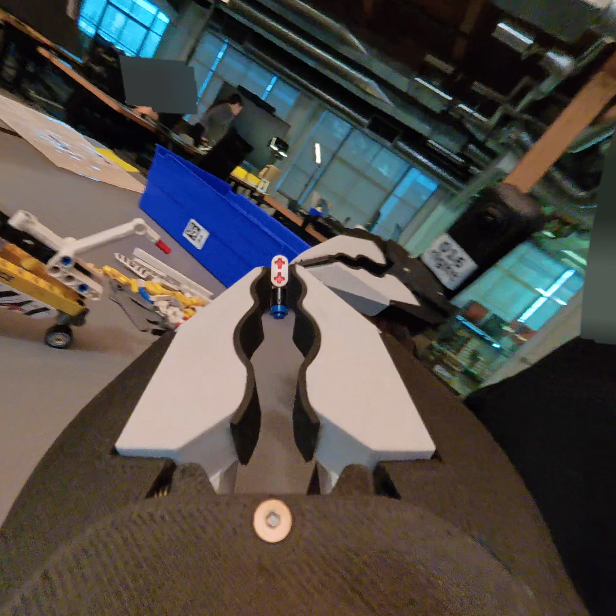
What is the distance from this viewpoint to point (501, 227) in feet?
0.77

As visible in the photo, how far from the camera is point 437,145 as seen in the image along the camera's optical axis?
5150 millimetres

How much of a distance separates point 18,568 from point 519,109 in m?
4.38

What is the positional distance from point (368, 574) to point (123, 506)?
0.04m

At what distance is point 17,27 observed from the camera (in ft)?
9.39

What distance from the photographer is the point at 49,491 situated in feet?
0.18

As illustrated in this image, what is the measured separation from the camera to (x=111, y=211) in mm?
419

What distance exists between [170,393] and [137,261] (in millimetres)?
310

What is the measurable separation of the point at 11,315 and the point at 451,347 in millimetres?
5393

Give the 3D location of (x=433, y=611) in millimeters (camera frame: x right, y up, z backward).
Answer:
(16, -39, -44)

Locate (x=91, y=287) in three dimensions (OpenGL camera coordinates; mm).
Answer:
(-123, 12, -170)

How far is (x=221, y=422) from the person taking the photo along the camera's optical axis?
68 millimetres

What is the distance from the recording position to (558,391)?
0.29m

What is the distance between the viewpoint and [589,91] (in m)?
2.40

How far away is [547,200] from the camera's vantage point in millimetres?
3748

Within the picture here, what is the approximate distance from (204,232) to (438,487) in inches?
18.14

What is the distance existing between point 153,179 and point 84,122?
7.606 ft

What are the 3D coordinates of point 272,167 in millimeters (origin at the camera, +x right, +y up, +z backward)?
(-481, 1774, -3991)
